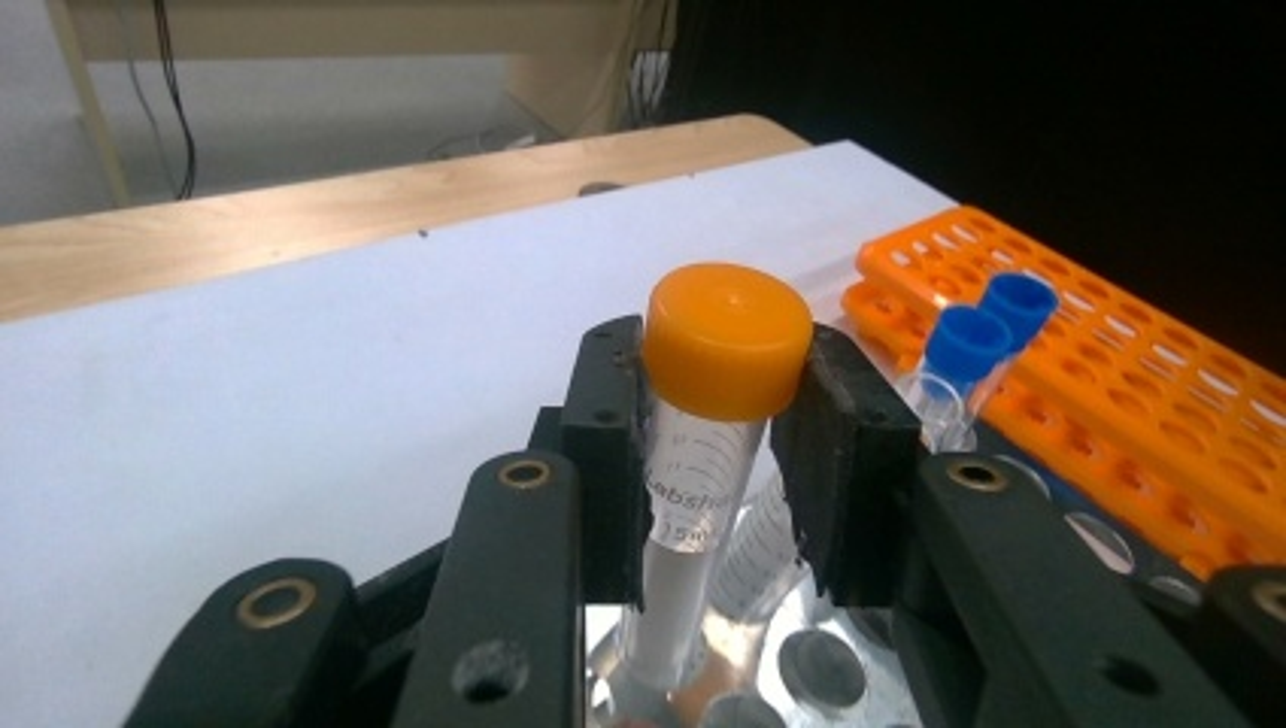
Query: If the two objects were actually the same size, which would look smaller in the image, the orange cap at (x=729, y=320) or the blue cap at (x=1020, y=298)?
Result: the blue cap
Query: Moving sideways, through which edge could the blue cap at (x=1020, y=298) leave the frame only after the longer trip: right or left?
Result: left
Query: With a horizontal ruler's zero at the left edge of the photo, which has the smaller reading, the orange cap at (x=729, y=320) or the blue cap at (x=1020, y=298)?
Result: the orange cap
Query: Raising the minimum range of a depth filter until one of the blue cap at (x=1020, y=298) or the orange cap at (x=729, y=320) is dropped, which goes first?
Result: the orange cap
